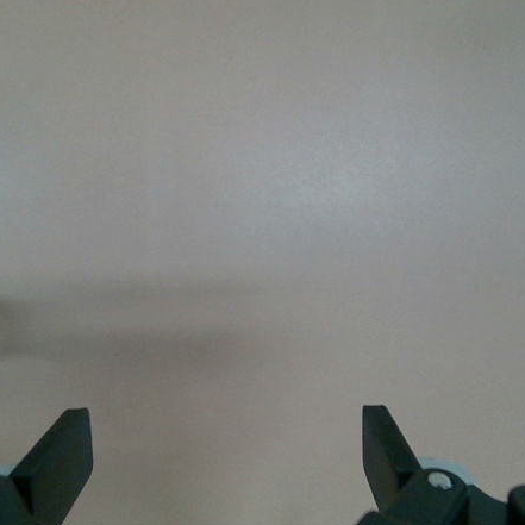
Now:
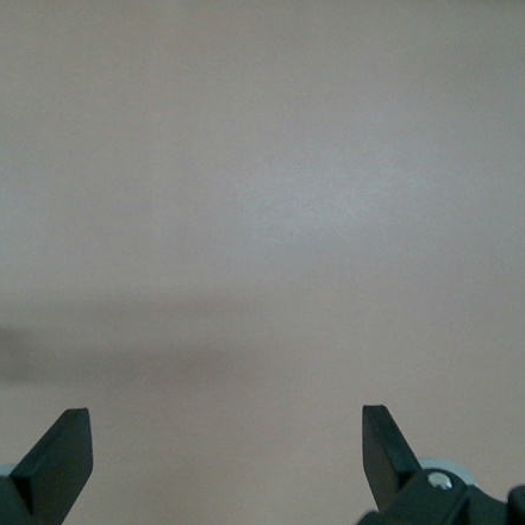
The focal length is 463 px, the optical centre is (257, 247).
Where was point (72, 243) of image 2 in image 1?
[65, 215]
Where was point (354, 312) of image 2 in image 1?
[353, 292]
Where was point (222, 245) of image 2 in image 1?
[219, 221]
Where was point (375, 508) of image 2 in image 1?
on the gripper
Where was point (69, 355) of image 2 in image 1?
[62, 329]
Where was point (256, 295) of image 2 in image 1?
[253, 273]
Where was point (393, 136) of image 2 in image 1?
[399, 111]
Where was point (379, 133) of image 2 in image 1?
[384, 108]
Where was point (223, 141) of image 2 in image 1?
[222, 112]
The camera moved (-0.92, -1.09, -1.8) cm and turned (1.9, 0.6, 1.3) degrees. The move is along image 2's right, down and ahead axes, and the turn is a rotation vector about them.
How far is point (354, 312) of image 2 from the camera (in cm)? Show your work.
In image 1: (353, 292)
Lens distortion: small
Corrected for the turn = (353, 292) rotated by (-1.9, -0.6, -1.3) degrees = (349, 305)
Disparity in y = 305 - 312 = -7 px, too small to triangulate
Estimated depth ≈ 64.4 cm
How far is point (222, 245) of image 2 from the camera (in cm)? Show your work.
In image 1: (219, 221)
Lens distortion: small
Corrected for the turn = (219, 221) rotated by (-1.9, -0.6, -1.3) degrees = (214, 237)
Disparity in x = 214 - 222 = -8 px, too small to triangulate
Estimated depth ≈ 64.0 cm
